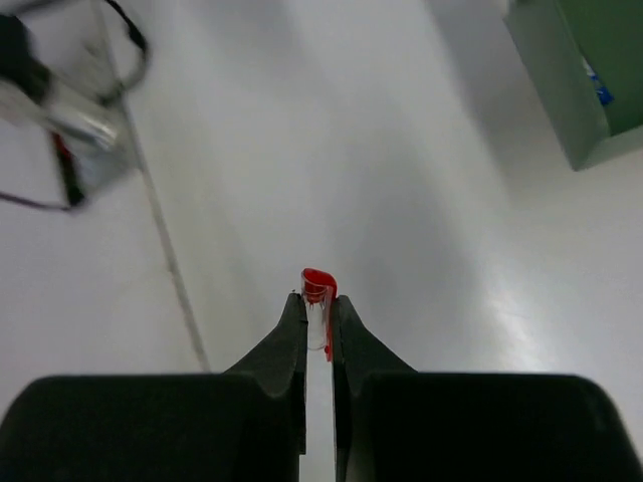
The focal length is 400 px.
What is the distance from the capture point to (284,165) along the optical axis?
0.415m

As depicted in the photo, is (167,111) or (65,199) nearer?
(167,111)

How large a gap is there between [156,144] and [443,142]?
333 millimetres

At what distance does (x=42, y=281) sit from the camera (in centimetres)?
50.9

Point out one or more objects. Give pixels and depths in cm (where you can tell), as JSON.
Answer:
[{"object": "red clip", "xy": [319, 286], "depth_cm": 14.6}, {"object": "green container", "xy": [578, 121]}]

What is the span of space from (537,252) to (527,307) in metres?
0.047

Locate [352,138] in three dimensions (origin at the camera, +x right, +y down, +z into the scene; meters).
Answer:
(0.023, -0.107, 0.393)

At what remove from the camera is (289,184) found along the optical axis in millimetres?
410

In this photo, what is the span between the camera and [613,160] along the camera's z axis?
0.318 m

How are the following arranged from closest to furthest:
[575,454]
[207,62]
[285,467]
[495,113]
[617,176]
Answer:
[575,454]
[285,467]
[617,176]
[495,113]
[207,62]

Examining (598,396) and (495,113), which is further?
(495,113)

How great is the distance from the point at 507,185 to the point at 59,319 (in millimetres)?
538

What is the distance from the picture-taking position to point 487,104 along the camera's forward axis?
0.354m

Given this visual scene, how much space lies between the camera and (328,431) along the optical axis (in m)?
0.373

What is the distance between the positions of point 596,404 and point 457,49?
0.401 meters

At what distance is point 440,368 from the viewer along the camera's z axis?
0.346 metres

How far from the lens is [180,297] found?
438mm

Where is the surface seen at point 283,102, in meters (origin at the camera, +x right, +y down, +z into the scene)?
(-0.048, -0.153, 0.422)
